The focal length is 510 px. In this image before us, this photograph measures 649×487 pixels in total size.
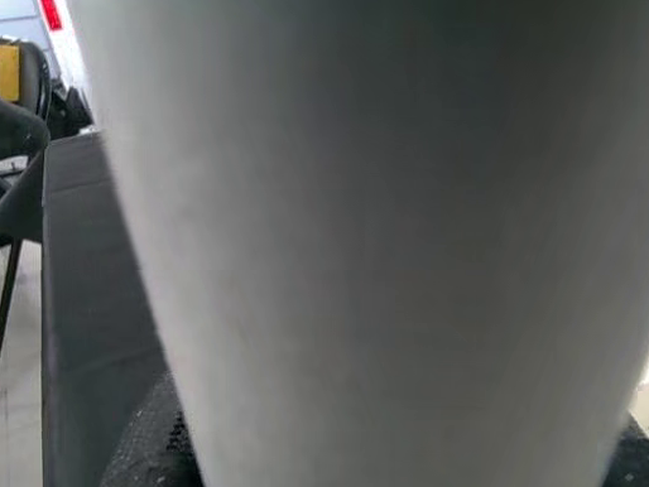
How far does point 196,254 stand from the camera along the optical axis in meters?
0.052

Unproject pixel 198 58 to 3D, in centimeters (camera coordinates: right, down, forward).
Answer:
(-1.0, -1.5, 4.2)

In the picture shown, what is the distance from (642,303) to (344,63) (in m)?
0.037

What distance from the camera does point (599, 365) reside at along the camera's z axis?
5.3 centimetres

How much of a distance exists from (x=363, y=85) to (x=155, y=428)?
51 millimetres

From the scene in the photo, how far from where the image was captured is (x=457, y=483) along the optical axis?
0.189 feet

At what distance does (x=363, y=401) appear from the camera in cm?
5.3

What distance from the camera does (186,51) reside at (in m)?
0.042

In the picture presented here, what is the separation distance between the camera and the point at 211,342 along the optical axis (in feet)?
0.183

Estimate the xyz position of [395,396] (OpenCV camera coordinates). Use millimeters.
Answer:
(7, 16, 52)

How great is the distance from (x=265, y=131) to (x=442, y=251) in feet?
0.061

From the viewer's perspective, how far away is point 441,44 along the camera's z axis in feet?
0.128

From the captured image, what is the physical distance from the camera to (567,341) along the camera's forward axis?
50 millimetres
